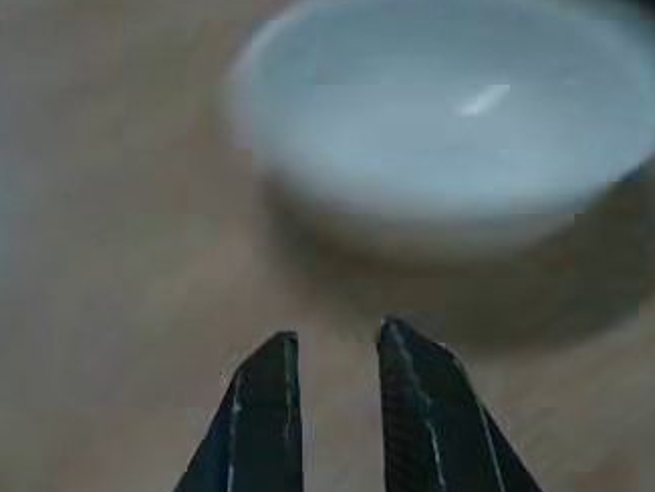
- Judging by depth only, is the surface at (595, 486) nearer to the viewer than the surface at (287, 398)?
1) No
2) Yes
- 1)
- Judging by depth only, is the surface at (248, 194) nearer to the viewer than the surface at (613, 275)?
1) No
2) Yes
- 1)
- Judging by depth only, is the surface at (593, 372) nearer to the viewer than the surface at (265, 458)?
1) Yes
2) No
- 2)
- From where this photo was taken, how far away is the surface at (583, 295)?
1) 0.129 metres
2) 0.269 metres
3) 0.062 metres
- 2)
